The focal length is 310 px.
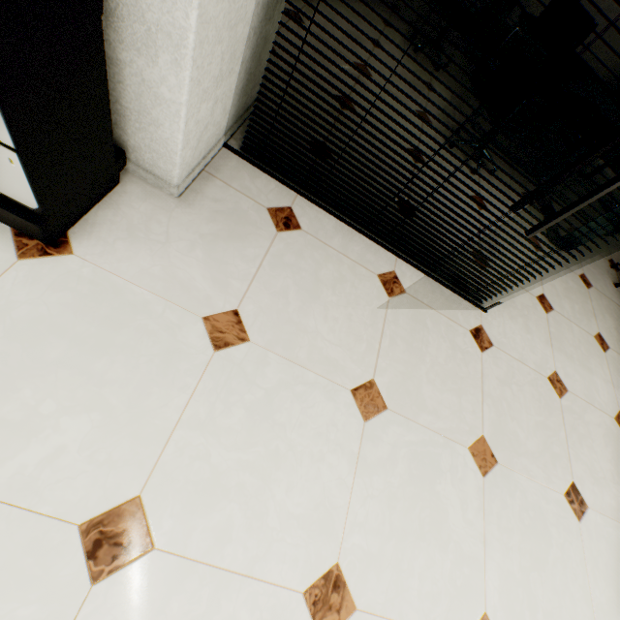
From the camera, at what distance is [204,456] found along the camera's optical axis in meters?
1.10

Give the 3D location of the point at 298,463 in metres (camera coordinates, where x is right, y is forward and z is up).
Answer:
(-0.04, 1.23, -0.61)

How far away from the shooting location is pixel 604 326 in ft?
9.76

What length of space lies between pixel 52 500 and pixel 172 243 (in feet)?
3.23

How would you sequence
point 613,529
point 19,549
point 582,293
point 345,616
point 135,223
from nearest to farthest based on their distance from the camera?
1. point 19,549
2. point 345,616
3. point 135,223
4. point 613,529
5. point 582,293

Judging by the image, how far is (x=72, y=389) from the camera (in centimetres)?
102

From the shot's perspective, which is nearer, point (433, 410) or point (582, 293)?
point (433, 410)

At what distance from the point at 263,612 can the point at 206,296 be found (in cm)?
113

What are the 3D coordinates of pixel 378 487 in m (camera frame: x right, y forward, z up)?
(0.29, 1.34, -0.77)

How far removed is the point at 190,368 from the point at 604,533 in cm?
253

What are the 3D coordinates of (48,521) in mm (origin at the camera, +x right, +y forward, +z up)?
(-736, 874, -597)

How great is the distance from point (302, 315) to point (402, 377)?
0.63 meters

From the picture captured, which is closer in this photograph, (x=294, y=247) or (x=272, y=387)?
(x=272, y=387)

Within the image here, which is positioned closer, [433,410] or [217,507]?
[217,507]

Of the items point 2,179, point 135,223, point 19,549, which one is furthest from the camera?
point 135,223

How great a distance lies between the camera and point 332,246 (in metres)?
1.81

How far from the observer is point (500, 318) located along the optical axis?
7.43ft

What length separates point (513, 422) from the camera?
1.87 m

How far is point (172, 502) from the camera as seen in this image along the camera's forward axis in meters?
1.01

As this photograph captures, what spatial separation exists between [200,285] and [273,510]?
935 millimetres

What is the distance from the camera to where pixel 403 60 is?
351 cm

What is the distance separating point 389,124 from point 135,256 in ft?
8.15

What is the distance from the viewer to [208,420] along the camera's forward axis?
1.15m
